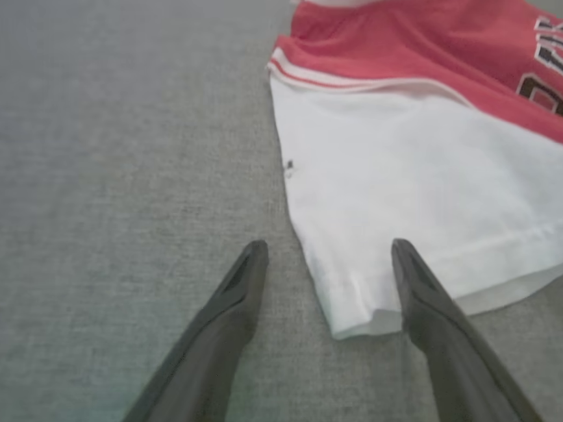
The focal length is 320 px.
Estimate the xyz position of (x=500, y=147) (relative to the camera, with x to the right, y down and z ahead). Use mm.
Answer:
(86, -26, 115)

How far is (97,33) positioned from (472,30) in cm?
19.8

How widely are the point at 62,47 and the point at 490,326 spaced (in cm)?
22.0

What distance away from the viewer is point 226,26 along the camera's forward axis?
196 mm

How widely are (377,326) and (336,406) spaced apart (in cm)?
2.5

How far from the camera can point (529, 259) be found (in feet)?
0.32

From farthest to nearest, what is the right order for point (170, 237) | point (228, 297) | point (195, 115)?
point (195, 115), point (170, 237), point (228, 297)

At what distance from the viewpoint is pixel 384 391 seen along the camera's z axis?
0.08 meters

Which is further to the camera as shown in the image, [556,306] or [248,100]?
[248,100]

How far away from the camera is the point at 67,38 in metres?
0.17

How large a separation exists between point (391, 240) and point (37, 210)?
0.11m

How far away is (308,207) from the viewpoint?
114 mm

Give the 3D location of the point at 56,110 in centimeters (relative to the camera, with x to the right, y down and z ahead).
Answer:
(-8.7, -4.0, 13.6)

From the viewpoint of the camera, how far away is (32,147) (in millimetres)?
124

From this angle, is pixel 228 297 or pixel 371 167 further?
pixel 371 167

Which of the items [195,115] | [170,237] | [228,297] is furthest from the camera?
[195,115]

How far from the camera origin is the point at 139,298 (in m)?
0.10

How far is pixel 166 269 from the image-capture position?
3.93 inches

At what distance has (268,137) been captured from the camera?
0.448 feet

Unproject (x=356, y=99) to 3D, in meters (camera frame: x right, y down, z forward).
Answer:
(0.035, -0.052, 0.145)

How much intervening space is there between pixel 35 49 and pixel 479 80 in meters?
0.22

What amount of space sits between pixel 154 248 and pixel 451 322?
3.42 inches
